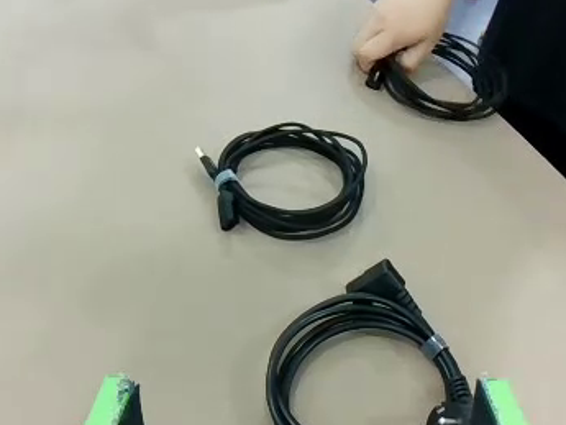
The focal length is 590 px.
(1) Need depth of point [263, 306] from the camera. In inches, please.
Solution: The distance from the camera to point [263, 306] is 17.8 inches.
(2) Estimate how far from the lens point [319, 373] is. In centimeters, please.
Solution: In camera coordinates, point [319, 373] has a depth of 41.6 centimeters.
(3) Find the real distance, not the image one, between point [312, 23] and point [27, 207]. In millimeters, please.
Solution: Point [312, 23] and point [27, 207] sit about 442 millimeters from each other.
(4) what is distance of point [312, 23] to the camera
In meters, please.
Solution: The camera is separated from point [312, 23] by 0.756 meters.
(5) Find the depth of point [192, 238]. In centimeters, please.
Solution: Point [192, 238] is at a depth of 49.1 centimeters.
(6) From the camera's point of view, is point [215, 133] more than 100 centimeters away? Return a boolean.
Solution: False
